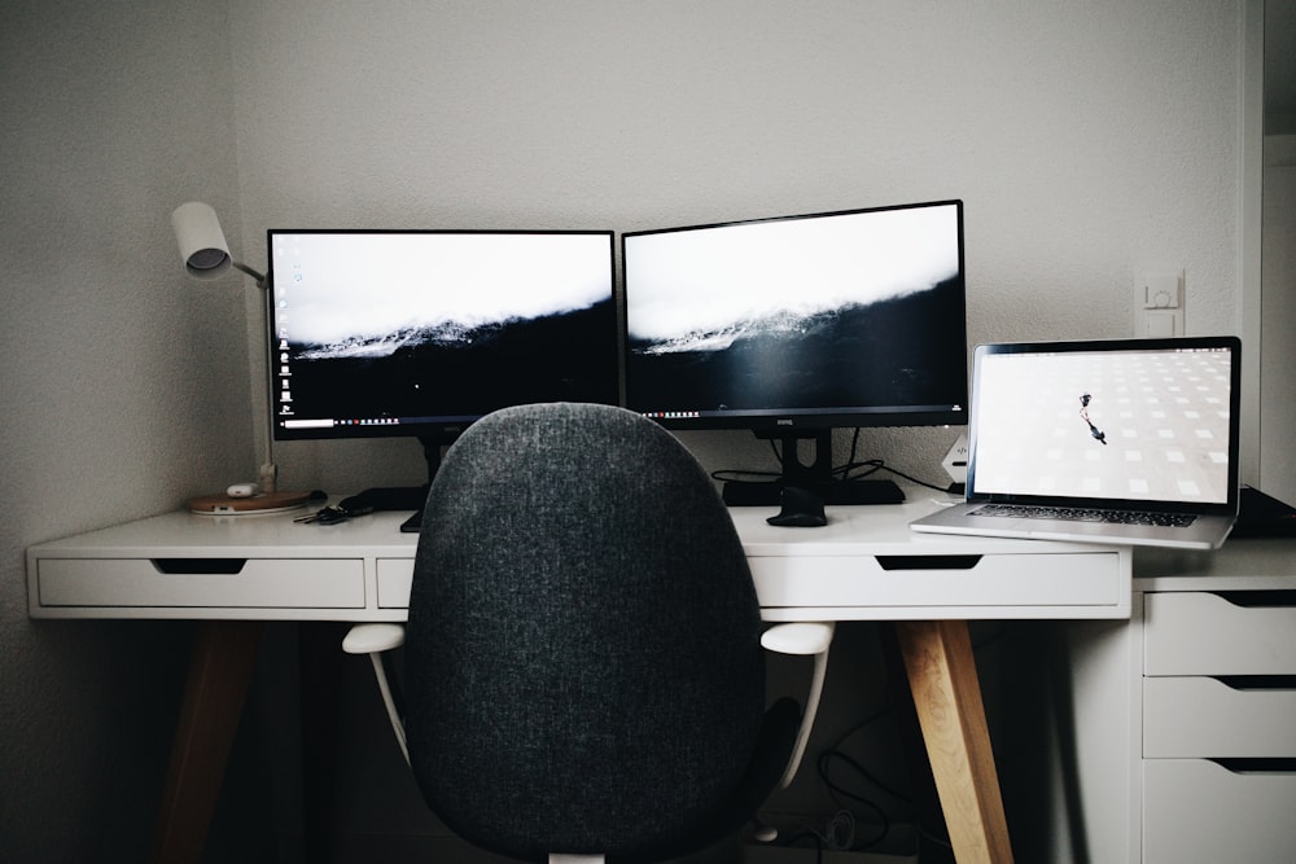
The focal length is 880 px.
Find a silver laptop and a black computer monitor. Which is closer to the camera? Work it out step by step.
Silver laptop: at (1102, 443), depth ≈ 115.8 cm
Black computer monitor: at (434, 328), depth ≈ 135.6 cm
Comparison: 115.8 < 135.6
Closer to the camera: silver laptop
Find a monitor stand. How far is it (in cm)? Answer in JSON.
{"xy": [809, 477], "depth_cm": 139.6}
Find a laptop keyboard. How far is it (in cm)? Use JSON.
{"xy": [1084, 514], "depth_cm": 111.8}
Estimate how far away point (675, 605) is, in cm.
84.3
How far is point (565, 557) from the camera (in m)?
0.820
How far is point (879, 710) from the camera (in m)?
1.540
